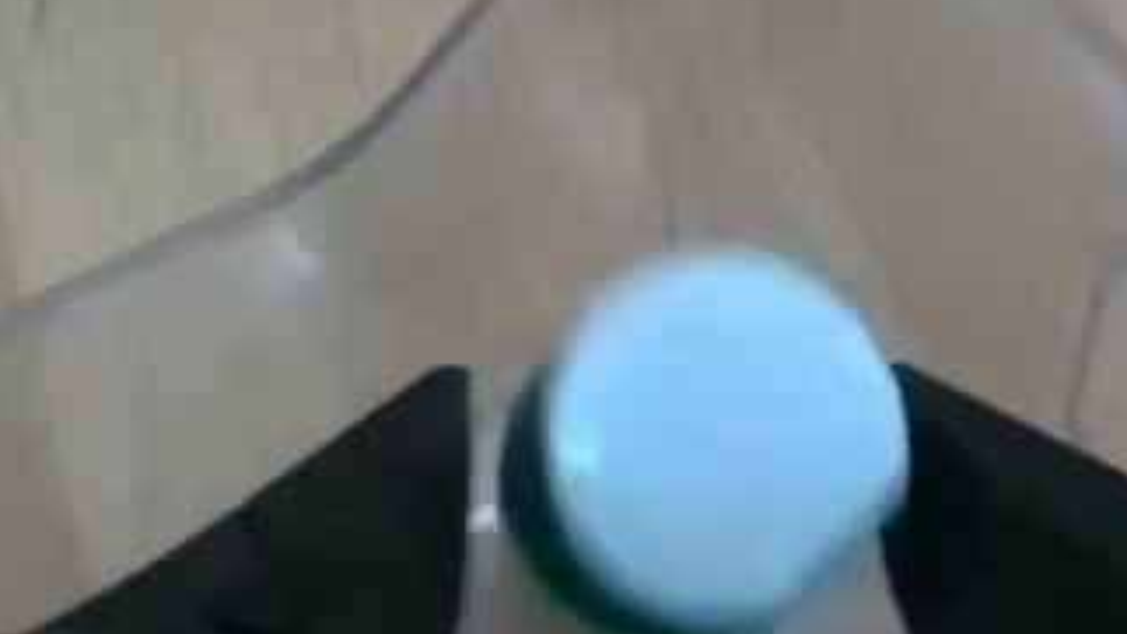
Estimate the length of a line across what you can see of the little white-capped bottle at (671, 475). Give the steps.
Physical size ≈ 3.2 cm
Opposite edges: (551, 592), (848, 304)
Size in pixels = √((848 − 551)² + (592 − 304)²) = 414 px
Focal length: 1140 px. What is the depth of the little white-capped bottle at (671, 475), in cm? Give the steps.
Depth = focal length × physical size / size in pixels = 1140 × 3.2 / 414 = 8.8 cm
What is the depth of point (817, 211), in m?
0.200
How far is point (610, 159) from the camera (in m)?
0.202
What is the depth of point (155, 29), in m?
0.207
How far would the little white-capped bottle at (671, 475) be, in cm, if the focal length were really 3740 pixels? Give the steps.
Depth = focal length × physical size / size in pixels = 3740 × 3.2 / 414 = 28.9 cm
